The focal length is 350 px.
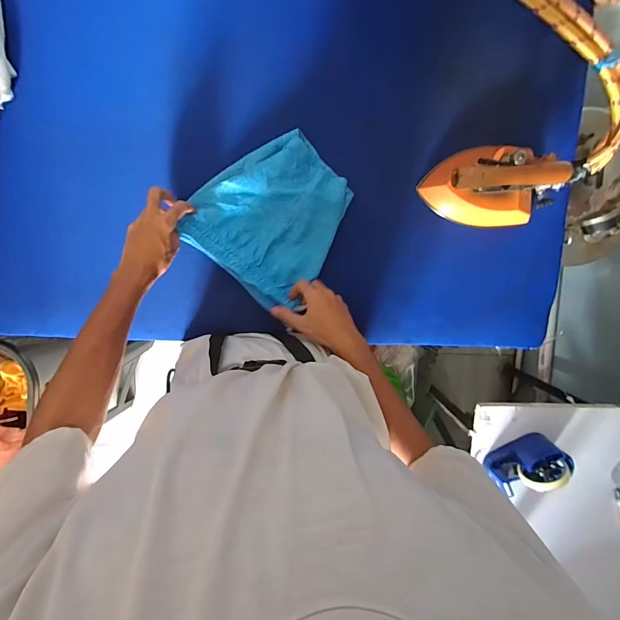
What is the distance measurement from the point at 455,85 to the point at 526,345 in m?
0.477

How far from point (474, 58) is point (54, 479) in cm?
75.5

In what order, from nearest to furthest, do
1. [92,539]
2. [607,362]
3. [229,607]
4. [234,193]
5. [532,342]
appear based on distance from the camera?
1. [229,607]
2. [92,539]
3. [234,193]
4. [532,342]
5. [607,362]

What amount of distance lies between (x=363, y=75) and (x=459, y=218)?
0.944 feet

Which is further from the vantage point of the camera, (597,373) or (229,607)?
(597,373)

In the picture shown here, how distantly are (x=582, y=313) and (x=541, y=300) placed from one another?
74.2cm

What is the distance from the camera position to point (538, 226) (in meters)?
0.620

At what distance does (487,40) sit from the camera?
1.783 ft

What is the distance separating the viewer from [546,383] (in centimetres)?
132.1

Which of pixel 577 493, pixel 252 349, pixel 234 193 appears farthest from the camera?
pixel 577 493

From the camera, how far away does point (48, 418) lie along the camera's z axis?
36.8 cm

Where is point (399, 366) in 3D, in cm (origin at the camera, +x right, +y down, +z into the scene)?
(34.0, 21.4, 133.6)

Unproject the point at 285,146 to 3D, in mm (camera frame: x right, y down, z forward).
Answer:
(-39, -258, 557)

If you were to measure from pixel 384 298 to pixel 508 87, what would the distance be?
1.328 ft

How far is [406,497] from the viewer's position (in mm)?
259

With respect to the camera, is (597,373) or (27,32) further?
(597,373)

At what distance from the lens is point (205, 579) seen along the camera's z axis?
18.4 centimetres

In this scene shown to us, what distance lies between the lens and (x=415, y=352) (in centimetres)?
130.7

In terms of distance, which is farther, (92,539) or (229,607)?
(92,539)

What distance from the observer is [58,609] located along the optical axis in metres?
0.180

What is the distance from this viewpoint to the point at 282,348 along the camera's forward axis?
1.687 ft

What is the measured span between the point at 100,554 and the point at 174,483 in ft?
0.169

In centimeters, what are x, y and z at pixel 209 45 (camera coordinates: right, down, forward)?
(-16.1, -42.4, 56.5)
